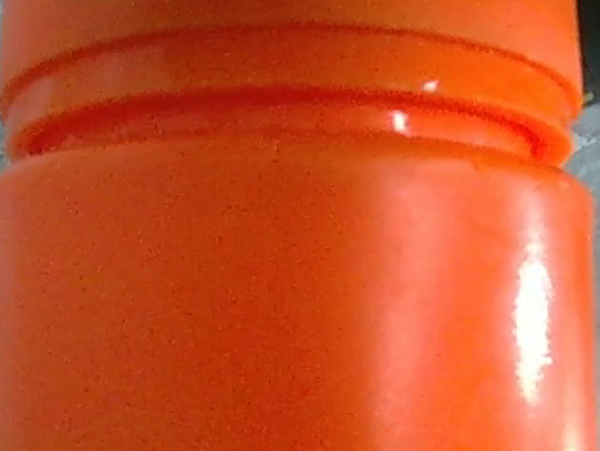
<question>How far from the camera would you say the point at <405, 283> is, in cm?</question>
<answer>5.0 cm</answer>
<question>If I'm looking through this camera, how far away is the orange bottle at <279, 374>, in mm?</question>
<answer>49 mm</answer>
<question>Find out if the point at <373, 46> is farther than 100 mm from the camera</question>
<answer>Nope</answer>
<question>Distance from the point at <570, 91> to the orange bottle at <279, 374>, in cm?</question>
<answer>3.4 cm</answer>
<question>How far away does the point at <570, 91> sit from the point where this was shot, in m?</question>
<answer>0.062 m</answer>
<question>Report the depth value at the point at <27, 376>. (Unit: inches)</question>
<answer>2.1 in</answer>
